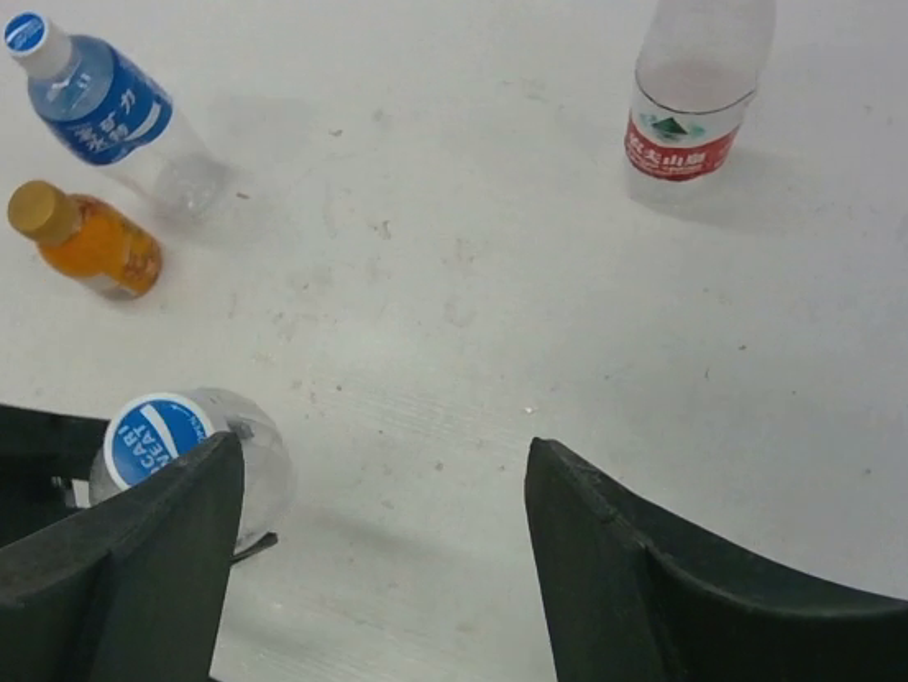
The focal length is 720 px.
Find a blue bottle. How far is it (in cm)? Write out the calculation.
Pixel: (102, 107)
Edges: (76, 153), (143, 72)
Size in the image = √((143 − 76)² + (153 − 72)²) = 105 px
Real size ≈ 6.9 cm
Distance from the camera = focal length × real size / size in the image = 720 × 6.9 / 105 = 47.3 cm
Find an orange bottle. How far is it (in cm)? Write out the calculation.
Pixel: (97, 250)
Edges: (10, 201), (158, 275)
Size in the image = √((158 − 10)² + (275 − 201)²) = 165 px
Real size ≈ 12.2 cm
Distance from the camera = focal length × real size / size in the image = 720 × 12.2 / 165 = 53.2 cm
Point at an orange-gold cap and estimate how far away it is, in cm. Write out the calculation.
Pixel: (45, 217)
Edges: (12, 194), (74, 231)
Size in the image = √((74 − 12)² + (231 − 194)²) = 72 px
Real size ≈ 4.7 cm
Distance from the camera = focal length × real size / size in the image = 720 × 4.7 / 72 = 47.0 cm
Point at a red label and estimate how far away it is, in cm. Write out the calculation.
Pixel: (664, 161)
Edges: (626, 147), (726, 156)
Size in the image = √((726 − 626)² + (156 − 147)²) = 100 px
Real size ≈ 6.1 cm
Distance from the camera = focal length × real size / size in the image = 720 × 6.1 / 100 = 43.9 cm
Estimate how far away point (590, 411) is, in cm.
49.0
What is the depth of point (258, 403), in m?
0.541
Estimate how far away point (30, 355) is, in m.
0.593
